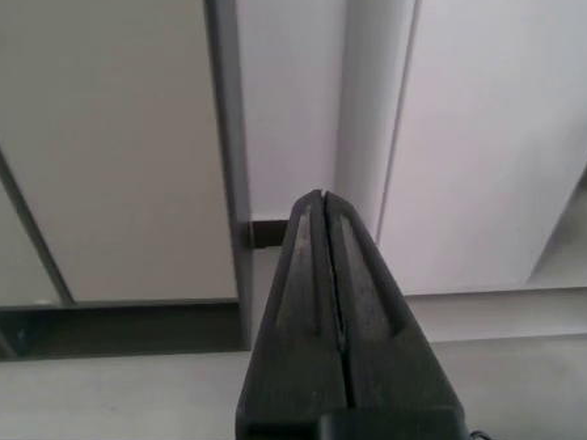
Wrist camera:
distance from camera to pixel (59, 1) (millimetres): 318
estimated depth of pixel (165, 214) (millimetres): 454
pixel (74, 85) distance from lens (millimetres): 358
pixel (484, 274) distance from viewpoint (millimetres): 556
shallower of pixel (541, 39) and pixel (172, 366): pixel (541, 39)
